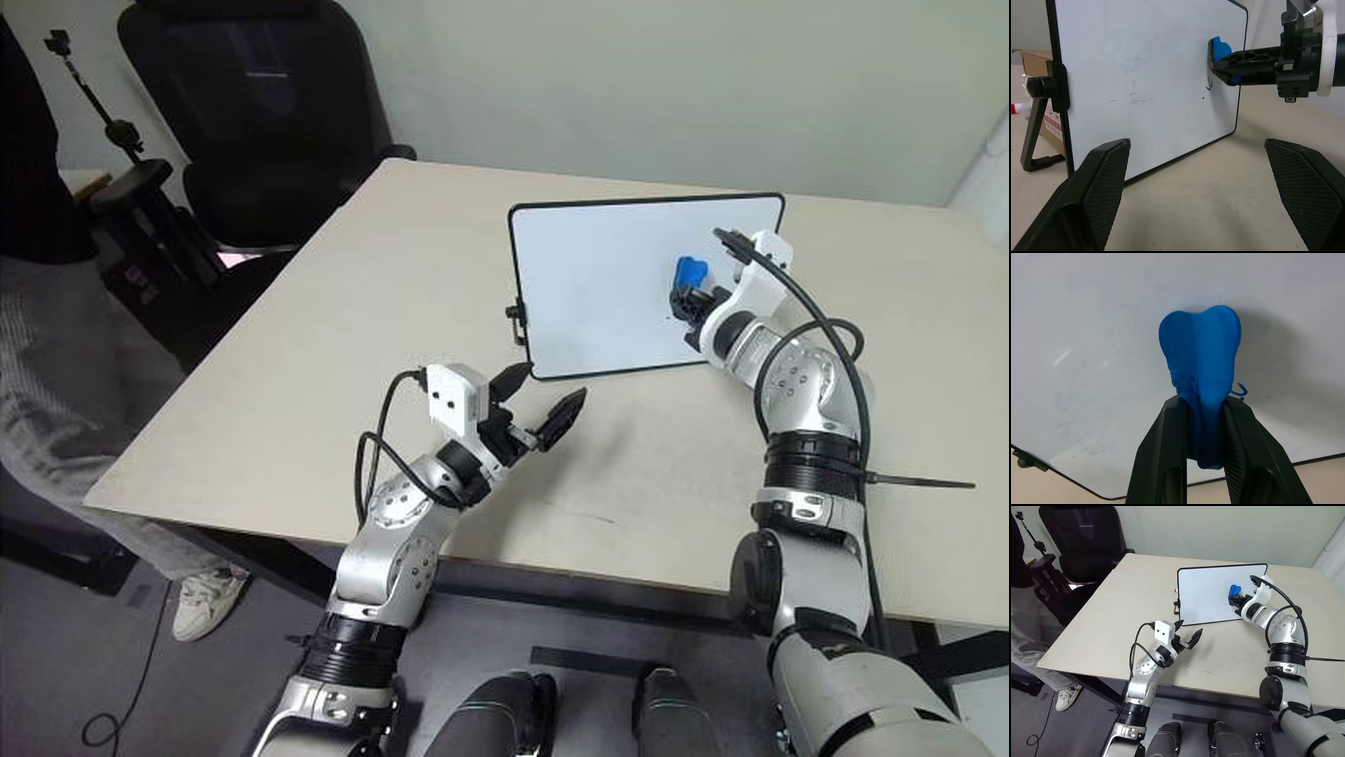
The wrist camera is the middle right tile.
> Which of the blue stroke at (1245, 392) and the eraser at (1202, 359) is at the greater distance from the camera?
the blue stroke
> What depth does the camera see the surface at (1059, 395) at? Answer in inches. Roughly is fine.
5 inches
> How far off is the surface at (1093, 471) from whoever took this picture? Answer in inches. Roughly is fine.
8 inches
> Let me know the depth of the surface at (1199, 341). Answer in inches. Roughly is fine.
3 inches
